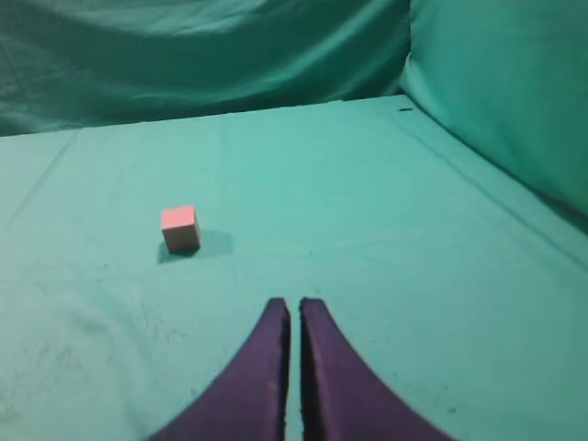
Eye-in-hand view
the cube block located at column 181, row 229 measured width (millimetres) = 31
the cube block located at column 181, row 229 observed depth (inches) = 15
